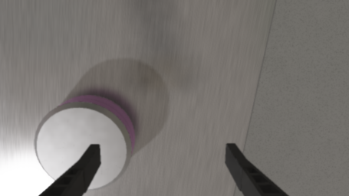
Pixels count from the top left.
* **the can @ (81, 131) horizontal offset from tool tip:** left: 0.070 m
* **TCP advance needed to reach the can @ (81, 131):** 0.072 m
